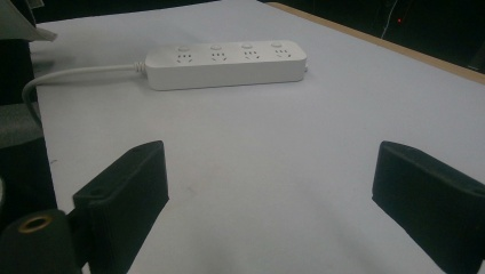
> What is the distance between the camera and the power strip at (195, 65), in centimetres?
29.0 cm
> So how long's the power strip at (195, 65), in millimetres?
195 mm
